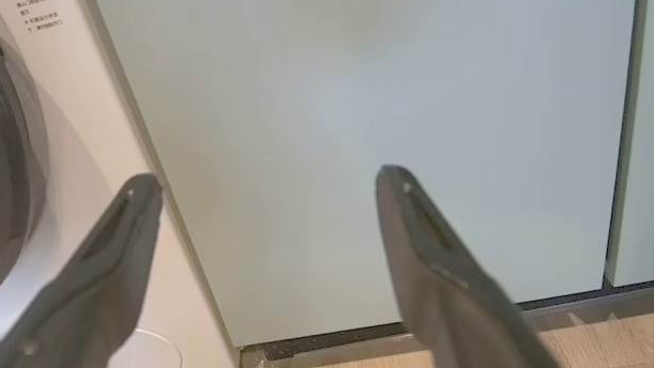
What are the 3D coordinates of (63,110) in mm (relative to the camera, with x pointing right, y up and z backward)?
(-219, 59, -408)

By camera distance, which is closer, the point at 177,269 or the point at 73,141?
the point at 73,141

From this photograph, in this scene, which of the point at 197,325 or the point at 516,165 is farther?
the point at 197,325

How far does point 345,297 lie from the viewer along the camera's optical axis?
57.4 centimetres

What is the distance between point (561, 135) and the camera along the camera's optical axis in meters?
0.479

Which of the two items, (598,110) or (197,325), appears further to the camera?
(197,325)

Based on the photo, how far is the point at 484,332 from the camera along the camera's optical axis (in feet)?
0.253

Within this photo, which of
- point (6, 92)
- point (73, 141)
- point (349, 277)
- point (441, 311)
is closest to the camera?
point (441, 311)

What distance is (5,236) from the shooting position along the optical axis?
1.410 ft

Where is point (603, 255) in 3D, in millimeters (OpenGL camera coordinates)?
(282, -72, -576)

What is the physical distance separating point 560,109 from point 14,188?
46.3cm

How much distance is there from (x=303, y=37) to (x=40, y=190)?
0.279 m

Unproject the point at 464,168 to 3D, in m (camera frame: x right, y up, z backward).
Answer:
(0.122, 0.014, -0.488)

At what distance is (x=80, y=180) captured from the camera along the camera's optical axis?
45.1cm

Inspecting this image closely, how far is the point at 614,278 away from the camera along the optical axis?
23.56 inches

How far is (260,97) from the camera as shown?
0.421 m

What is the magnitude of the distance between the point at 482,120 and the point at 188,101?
25.0 centimetres

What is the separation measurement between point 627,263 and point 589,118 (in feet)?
0.660

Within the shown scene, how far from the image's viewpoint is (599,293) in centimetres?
61.4

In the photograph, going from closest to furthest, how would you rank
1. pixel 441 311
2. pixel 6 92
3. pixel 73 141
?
pixel 441 311 → pixel 6 92 → pixel 73 141

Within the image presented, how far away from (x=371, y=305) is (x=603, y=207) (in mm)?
249

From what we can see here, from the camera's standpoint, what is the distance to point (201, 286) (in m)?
0.546
